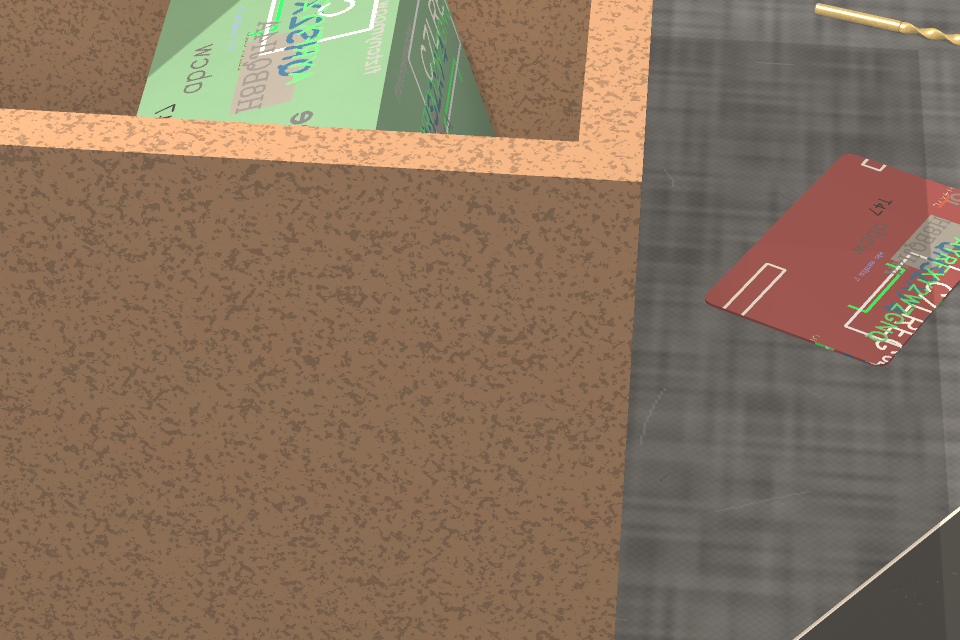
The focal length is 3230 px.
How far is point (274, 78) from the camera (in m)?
0.787
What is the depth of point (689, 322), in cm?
85.3
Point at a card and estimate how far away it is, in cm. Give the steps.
Position in the image: (852, 262)
Endpoints: (773, 225), (950, 290)
Apparent span = √((950 - 773)² + (290 - 225)²) = 189 px
Actual span ≈ 5.3 cm
Depth = focal length × actual span / apparent span = 3230 × 5.3 / 189 = 90.6 cm
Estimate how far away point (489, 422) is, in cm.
63.7
